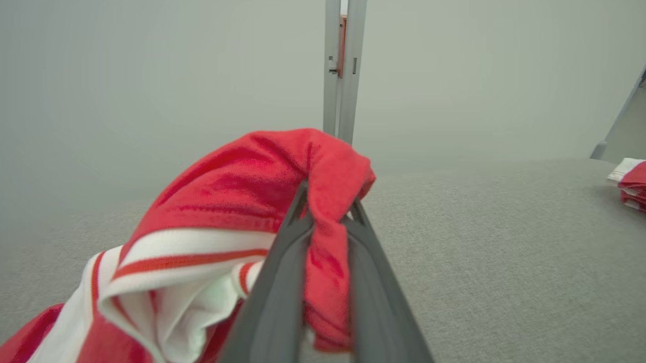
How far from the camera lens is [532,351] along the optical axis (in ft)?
0.670

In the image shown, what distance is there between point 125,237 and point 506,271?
40.7 centimetres

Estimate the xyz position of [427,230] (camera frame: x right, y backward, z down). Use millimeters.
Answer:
(121, -312, 56)

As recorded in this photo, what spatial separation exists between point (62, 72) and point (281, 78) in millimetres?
424

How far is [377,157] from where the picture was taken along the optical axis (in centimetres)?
72.2

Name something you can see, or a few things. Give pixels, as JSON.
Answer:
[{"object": "garment", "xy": [230, 196]}]

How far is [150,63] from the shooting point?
0.501m

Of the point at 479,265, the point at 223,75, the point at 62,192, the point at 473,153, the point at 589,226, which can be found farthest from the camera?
the point at 473,153

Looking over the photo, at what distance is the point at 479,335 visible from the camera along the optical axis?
214mm

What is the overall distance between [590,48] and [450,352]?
0.904m

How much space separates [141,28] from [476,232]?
0.639m

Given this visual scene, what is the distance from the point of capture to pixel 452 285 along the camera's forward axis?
25.1cm

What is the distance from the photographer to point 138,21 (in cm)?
46.0

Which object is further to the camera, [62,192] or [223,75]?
[62,192]

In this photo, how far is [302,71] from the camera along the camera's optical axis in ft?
1.879

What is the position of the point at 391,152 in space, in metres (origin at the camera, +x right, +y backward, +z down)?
(0.185, -0.725, -0.081)

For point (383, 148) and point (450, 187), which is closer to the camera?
point (450, 187)

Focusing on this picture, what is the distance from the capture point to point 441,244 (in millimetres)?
293
